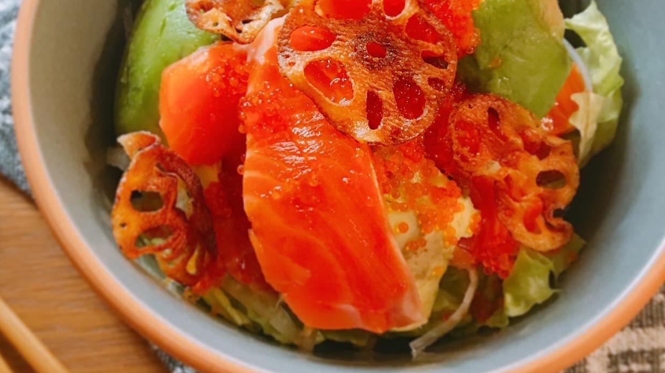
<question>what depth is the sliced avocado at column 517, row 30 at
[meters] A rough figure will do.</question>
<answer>0.26 meters, roughly.</answer>
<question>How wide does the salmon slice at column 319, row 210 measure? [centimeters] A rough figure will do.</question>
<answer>It's about 3 centimeters across.</answer>
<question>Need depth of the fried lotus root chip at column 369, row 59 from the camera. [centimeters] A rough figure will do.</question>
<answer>That's 24 centimeters.</answer>
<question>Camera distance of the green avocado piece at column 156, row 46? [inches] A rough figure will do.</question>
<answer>It's roughly 11 inches from the lens.</answer>
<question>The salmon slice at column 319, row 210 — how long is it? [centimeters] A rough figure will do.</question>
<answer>7 centimeters end to end.</answer>
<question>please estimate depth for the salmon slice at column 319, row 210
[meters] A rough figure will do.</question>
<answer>Roughly 0.24 meters.</answer>
